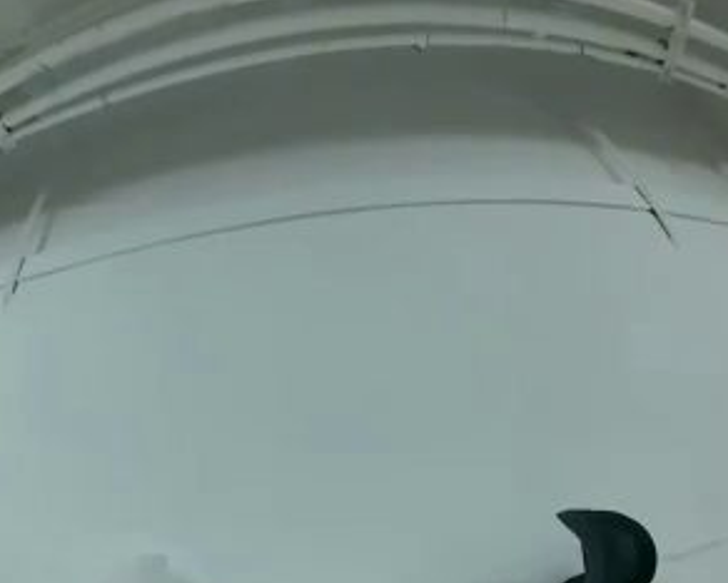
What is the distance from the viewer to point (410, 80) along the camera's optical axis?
7.121 feet

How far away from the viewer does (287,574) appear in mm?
645

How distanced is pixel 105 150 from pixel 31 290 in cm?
105.6

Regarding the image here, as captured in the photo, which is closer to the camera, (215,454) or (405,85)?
(215,454)

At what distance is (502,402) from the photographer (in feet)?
3.207

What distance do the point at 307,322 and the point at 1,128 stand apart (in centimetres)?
165.6

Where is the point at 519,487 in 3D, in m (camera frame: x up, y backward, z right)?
(-0.415, -0.846, 0.389)

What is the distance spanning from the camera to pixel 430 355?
40.94 inches

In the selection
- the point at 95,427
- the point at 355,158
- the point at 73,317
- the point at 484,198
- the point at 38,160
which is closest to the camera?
the point at 95,427

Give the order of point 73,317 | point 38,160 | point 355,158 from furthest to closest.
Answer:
point 38,160
point 355,158
point 73,317

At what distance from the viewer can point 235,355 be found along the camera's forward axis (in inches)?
38.72

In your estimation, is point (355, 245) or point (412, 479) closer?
point (412, 479)

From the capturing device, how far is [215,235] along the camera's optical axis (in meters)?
1.291

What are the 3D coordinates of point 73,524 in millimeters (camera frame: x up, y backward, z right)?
(-561, -611, -682)

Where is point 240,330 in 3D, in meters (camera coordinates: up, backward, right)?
(-0.100, -1.038, -0.339)

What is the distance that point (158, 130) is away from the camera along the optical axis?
1.892 meters

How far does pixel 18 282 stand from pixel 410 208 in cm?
155.3

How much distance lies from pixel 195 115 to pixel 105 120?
67.3cm

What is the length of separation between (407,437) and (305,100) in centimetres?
176.6

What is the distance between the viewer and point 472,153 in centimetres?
171.8

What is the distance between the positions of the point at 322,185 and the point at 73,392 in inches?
44.86

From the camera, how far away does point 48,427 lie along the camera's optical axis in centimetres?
77.0

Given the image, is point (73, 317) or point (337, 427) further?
point (73, 317)
